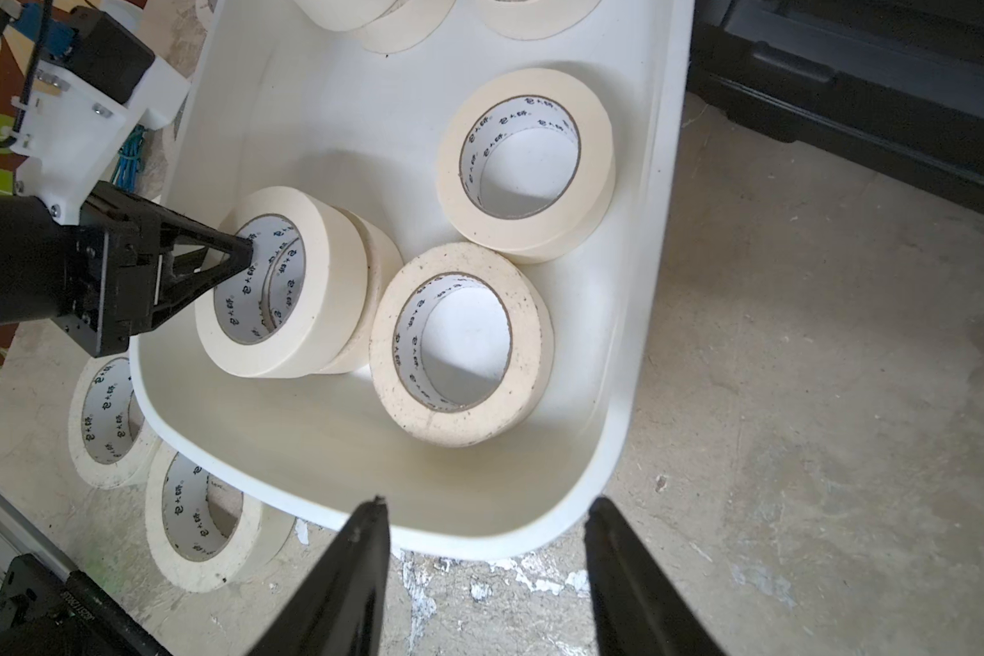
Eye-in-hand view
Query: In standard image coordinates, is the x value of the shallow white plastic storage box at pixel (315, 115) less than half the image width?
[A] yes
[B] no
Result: [A]
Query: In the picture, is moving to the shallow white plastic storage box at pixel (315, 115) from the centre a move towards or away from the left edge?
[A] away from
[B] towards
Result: [B]
